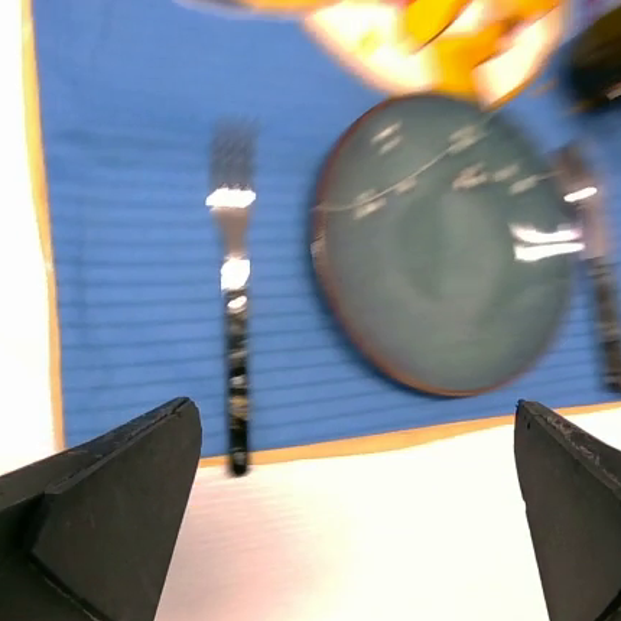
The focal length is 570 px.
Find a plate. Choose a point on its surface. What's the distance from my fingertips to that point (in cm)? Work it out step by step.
Where the fingertips would meet: pixel (354, 413), depth ≈ 14.9 cm
Plate: pixel (448, 236), depth ≈ 41.7 cm
Forward = object depth − fingertip depth = 41.7 − 14.9 = 26.8 cm
Right of the fingertips ≈ 5.9 cm
Down from the fingertips ≈ -10.0 cm
Distance = √(forward² + right² + down²) = √(26.8² + 5.9² + (-10.0)²) = 29.2 cm
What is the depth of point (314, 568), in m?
0.371
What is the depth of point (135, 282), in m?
0.327
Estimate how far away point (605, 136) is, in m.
0.500
